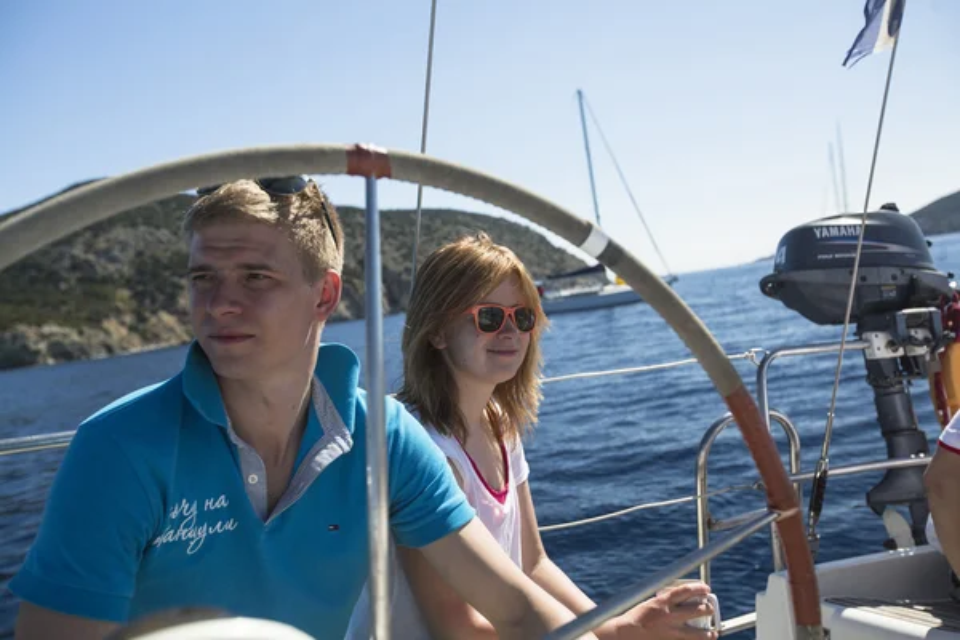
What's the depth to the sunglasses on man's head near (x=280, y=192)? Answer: 1.27m.
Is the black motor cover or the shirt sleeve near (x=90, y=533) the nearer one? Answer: The shirt sleeve.
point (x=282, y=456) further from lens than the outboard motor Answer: No.
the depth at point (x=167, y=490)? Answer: 1.25m.
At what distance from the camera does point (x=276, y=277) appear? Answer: 1.29m.
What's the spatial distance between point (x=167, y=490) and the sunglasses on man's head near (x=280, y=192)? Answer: 0.37m.
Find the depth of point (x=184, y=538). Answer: 1.26m.
